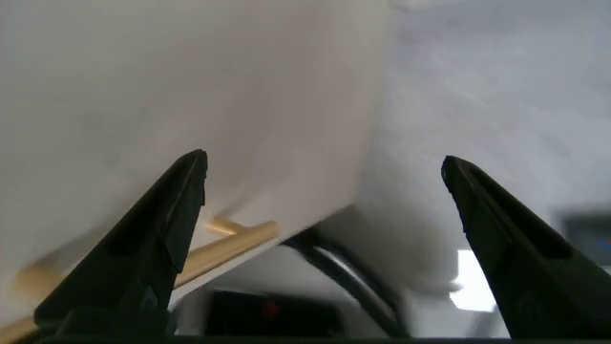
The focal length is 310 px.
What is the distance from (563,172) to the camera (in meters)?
0.617

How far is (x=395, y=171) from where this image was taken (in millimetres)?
711

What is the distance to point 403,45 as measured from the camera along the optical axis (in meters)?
0.675

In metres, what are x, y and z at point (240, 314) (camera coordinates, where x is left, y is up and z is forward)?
(0.123, -0.279, 0.601)

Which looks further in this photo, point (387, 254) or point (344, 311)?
point (387, 254)

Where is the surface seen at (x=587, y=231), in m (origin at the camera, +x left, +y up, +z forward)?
(-0.548, -0.119, 0.599)

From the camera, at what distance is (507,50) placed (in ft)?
2.034

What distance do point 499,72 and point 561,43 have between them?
0.360 ft

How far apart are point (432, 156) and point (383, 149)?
10.8 cm

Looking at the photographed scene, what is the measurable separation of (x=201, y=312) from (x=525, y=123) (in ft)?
2.492

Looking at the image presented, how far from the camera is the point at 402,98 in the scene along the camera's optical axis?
0.693 m

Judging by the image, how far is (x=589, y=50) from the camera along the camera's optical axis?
0.580 m

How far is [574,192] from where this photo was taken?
614mm

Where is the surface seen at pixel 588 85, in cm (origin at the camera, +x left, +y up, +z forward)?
(-53.9, 16.0, 58.8)

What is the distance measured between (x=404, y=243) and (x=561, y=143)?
37.0 cm

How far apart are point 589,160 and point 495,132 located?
17.2 centimetres

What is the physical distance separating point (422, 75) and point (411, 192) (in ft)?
0.847

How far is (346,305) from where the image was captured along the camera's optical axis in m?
0.534

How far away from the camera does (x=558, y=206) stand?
623mm
